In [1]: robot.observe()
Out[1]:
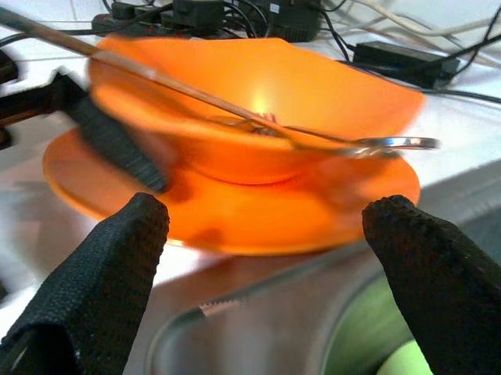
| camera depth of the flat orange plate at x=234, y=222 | 163 millimetres |
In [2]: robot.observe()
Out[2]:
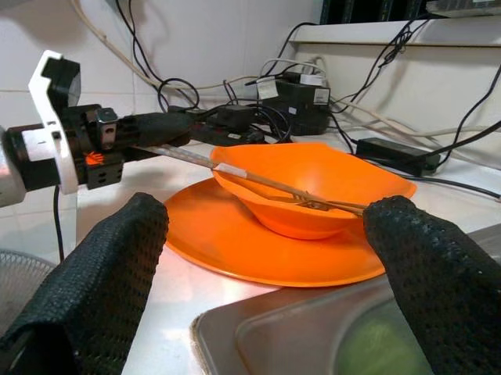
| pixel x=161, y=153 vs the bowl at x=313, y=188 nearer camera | Pixel x=161, y=153 |
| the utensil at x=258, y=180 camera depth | 311 millimetres |
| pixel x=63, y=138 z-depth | 222 millimetres |
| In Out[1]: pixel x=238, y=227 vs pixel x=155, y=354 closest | Pixel x=155, y=354 |
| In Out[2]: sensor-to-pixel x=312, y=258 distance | 272 millimetres |
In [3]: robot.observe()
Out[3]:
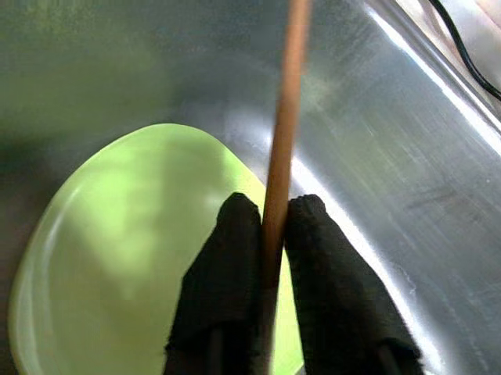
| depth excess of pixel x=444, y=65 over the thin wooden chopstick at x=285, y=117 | 166 millimetres |
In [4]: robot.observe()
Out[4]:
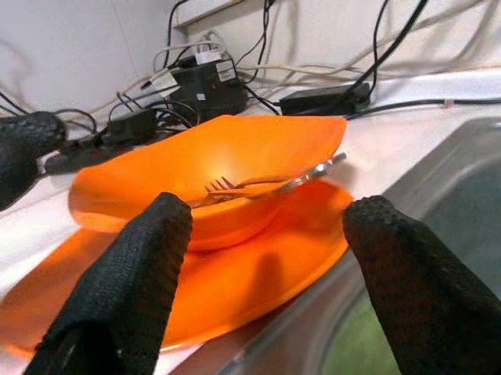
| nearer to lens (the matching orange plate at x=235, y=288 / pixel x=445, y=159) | The matching orange plate at x=235, y=288 |
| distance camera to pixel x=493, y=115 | 333 millimetres |
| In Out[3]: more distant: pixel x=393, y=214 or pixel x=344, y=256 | Pixel x=393, y=214 |
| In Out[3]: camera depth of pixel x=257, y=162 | 328 millimetres |
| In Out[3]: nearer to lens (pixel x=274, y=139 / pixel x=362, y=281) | Pixel x=362, y=281 |
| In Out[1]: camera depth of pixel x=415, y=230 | 78 millimetres |
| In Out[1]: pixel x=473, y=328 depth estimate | 61 millimetres |
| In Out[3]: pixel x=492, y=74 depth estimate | 307 millimetres |
